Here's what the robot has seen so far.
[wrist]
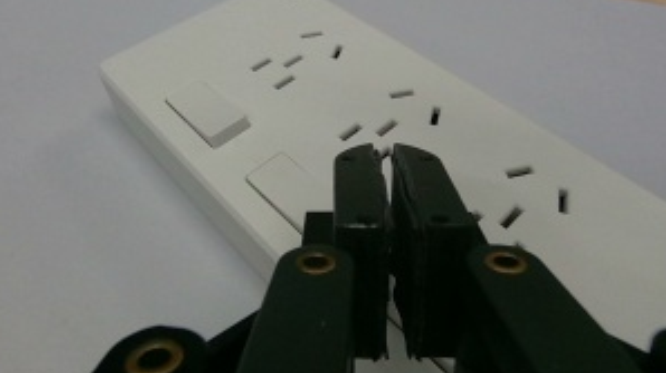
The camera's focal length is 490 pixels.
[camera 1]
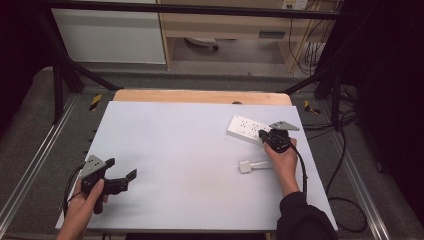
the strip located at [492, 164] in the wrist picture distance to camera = 0.136 meters
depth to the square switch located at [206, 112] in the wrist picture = 0.149 meters
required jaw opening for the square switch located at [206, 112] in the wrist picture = 0.014 meters
